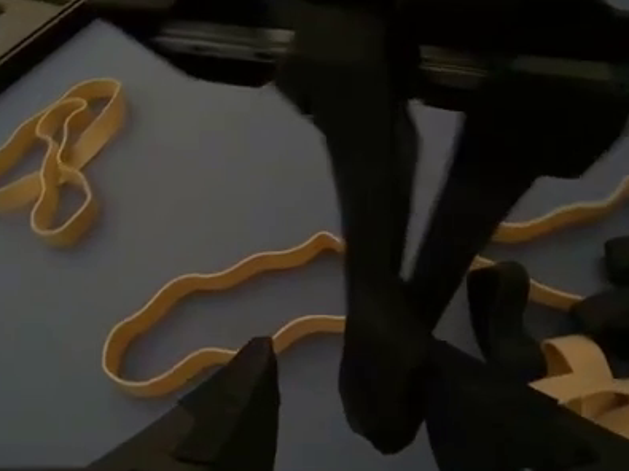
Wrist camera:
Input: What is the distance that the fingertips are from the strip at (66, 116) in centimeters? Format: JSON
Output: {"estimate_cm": 38.9}
